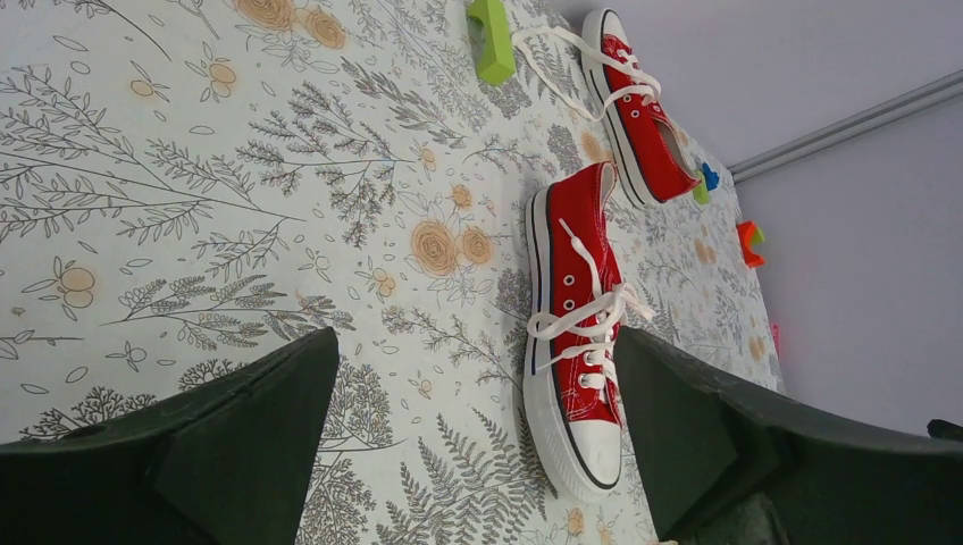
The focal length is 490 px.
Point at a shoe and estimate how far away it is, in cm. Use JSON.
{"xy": [583, 295], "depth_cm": 35.5}
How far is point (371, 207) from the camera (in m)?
0.304
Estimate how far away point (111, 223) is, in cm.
20.5
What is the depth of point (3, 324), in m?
0.173
